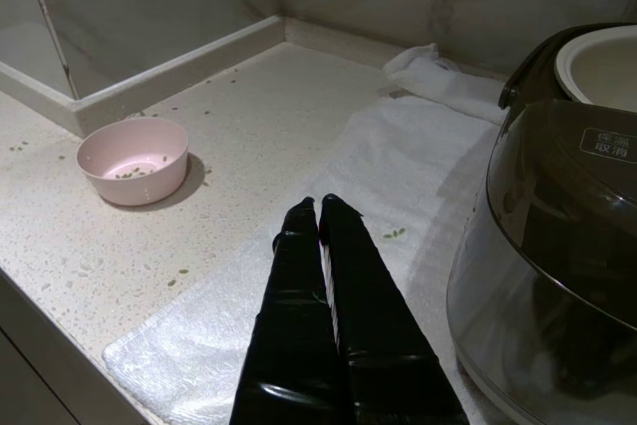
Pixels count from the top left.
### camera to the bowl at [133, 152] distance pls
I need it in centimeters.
The bowl at [133, 152] sits 53 cm from the camera.

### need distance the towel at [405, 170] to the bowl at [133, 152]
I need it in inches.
The straight-line distance between the towel at [405, 170] and the bowl at [133, 152] is 13 in.

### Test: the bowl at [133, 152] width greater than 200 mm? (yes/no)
No.

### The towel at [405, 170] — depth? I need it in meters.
Measured from the camera, the towel at [405, 170] is 0.50 m away.

